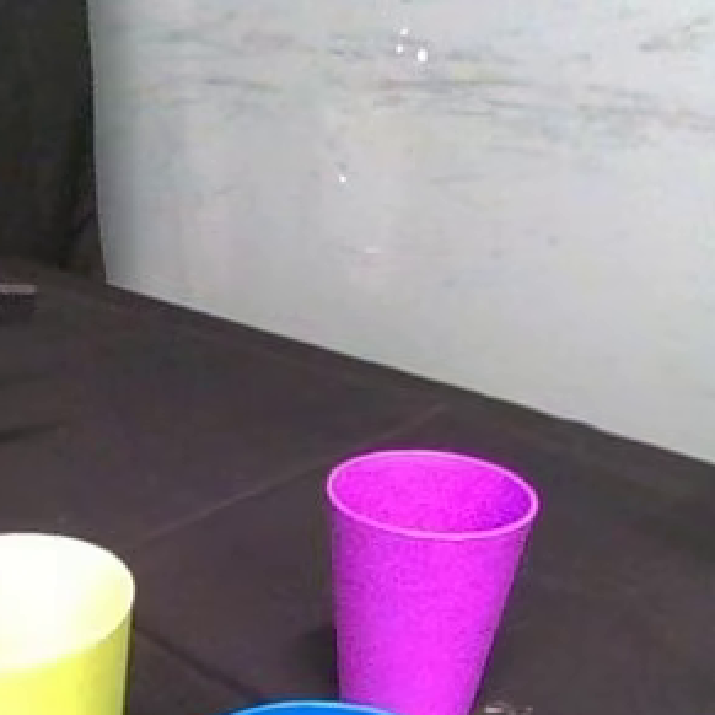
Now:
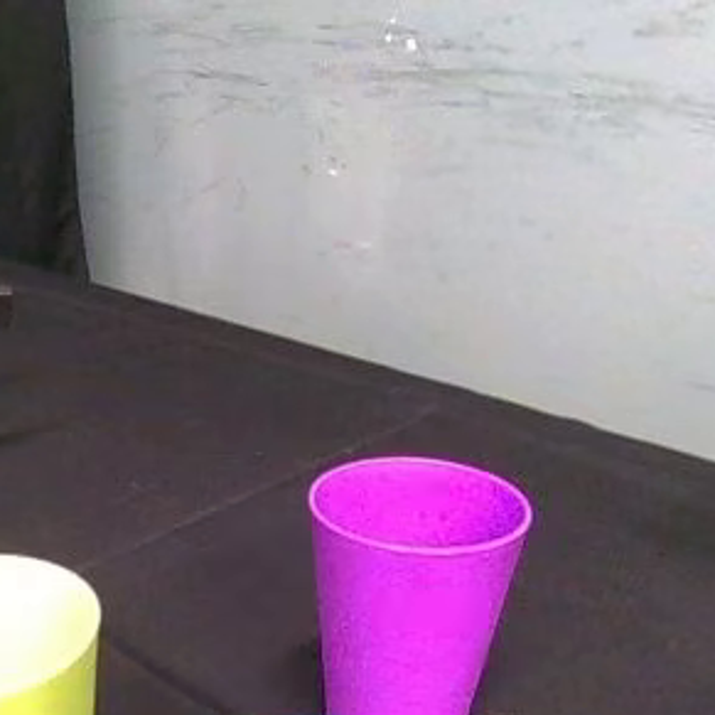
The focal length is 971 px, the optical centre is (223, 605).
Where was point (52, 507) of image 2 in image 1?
[73, 498]
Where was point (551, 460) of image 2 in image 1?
[555, 460]
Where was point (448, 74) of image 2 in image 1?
[457, 84]
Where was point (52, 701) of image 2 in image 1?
[90, 669]
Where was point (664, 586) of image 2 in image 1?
[663, 579]
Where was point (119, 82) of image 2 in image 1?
[132, 87]
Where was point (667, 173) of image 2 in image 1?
[670, 183]
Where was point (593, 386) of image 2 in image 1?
[596, 391]
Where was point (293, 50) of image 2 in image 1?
[305, 58]
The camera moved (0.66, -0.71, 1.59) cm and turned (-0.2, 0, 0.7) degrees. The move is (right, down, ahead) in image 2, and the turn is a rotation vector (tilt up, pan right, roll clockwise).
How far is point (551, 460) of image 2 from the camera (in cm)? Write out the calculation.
Same point in image 1: (555, 460)
Lens distortion: small
With the camera's turn undone = (555, 460) rotated by (0.2, 0, -0.7) degrees = (553, 452)
Disparity in y = 452 - 460 = -8 px, too small to triangulate
Estimated depth ≈ 51.0 cm
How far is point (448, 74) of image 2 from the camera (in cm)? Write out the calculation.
Same point in image 1: (457, 84)
Lens distortion: small
With the camera's turn undone = (457, 84) rotated by (0.2, 0, -0.7) degrees = (451, 77)
Disparity in x = 451 - 448 = 3 px, too small to triangulate
Estimated depth ≈ 82.9 cm
